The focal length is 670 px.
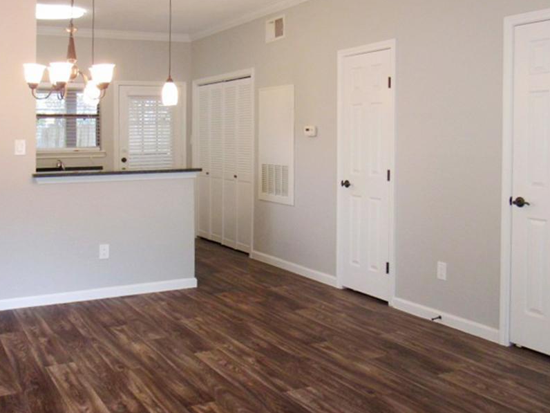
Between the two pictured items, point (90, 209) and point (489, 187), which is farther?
point (90, 209)

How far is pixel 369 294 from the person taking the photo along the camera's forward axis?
5.40 metres

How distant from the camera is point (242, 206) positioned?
746 cm

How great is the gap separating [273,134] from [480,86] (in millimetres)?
2793

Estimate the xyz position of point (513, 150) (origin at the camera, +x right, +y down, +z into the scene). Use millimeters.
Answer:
(1450, -341, 4050)

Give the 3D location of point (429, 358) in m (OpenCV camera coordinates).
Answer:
(0.92, 0.90, 3.94)

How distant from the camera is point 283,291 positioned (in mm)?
5687

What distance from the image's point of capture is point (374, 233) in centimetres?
526

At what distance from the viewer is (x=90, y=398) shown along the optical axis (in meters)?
3.36

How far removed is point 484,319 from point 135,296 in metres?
2.78

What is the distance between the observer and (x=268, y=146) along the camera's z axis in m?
6.80

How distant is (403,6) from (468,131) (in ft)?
3.68

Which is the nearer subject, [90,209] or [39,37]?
[90,209]

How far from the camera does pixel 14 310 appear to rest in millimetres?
5069

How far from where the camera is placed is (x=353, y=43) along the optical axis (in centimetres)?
538

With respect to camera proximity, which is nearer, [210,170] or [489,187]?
[489,187]

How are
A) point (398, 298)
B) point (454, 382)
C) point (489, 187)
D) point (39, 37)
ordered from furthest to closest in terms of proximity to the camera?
1. point (39, 37)
2. point (398, 298)
3. point (489, 187)
4. point (454, 382)

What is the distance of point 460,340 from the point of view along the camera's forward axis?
428 centimetres

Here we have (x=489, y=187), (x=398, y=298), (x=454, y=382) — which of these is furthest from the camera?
(x=398, y=298)

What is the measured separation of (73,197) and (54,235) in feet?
1.08

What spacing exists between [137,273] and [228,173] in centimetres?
244

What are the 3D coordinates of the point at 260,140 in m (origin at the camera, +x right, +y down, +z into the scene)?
(-0.15, -0.68, 6.97)

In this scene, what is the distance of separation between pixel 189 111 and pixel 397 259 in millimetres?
4361
